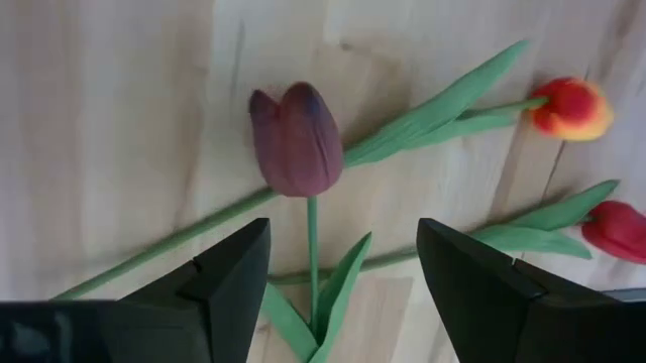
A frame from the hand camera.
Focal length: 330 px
The gripper's vertical error to the orange tulip at (572, 117), expressed in its own frame, is 24 mm up.
Measured from the fingertips in the gripper frame, the long leaf at (339, 285) lies 0 mm left, 66 mm down and 56 mm forward.
Measured against the claw, the green leaf at (277, 308) lies left.
The side of the gripper that the orange tulip at (572, 117) is on is the right.
For the fingertips to be even with the orange tulip at (572, 117), the arm must advance 88 mm.
